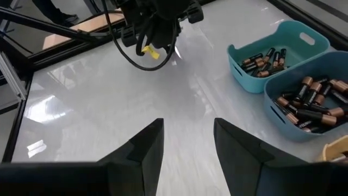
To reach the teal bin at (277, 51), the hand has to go right.
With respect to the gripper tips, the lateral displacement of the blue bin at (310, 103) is twenty centimetres to the right.
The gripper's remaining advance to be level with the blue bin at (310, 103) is sixteen centimetres.
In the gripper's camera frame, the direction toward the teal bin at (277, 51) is up.
